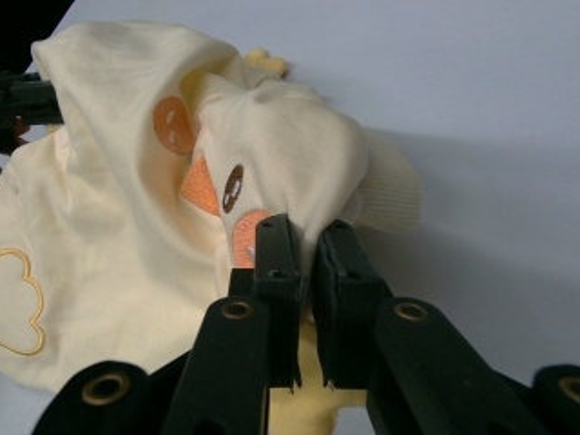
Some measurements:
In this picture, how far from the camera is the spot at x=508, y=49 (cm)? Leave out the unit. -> 19.3
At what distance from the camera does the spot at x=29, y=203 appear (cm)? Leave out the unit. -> 18.6
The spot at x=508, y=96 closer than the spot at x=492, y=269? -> No.
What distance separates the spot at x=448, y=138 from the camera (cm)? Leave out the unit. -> 18.7
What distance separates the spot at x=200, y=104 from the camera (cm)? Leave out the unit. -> 16.3
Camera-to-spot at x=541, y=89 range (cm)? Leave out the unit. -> 17.7
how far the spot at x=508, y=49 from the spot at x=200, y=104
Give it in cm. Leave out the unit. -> 14.7
